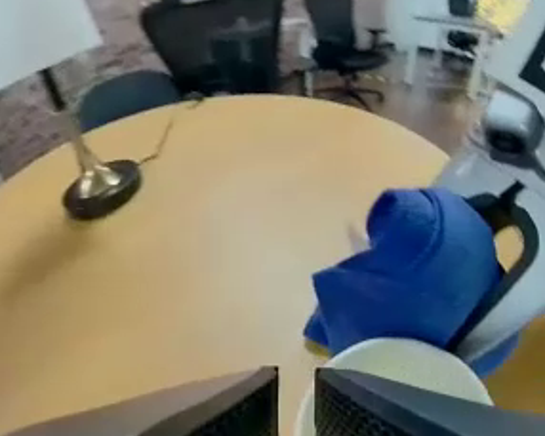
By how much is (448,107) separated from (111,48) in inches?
115.61

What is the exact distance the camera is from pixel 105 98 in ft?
3.302

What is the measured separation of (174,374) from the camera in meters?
0.210

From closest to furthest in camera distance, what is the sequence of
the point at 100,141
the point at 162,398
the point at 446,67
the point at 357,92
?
1. the point at 162,398
2. the point at 100,141
3. the point at 357,92
4. the point at 446,67

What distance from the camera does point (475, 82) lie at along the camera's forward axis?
8.526 feet

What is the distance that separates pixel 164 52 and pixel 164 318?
106.8 cm

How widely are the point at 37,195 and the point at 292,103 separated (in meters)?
0.558

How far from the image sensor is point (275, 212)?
344 millimetres

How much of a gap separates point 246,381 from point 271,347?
0.131 m

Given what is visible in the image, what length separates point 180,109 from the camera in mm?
688

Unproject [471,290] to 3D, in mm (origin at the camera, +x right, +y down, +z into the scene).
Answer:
(96, 35, 118)

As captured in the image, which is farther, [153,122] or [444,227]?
[153,122]

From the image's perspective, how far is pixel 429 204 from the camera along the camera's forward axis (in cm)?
12.2

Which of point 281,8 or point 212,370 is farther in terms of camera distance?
point 281,8

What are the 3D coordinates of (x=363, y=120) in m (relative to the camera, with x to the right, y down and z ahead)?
(0.169, -0.186, 0.516)

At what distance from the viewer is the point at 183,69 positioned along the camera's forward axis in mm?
1029

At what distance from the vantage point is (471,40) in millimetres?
3012

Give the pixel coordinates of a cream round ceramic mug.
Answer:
[414, 366]
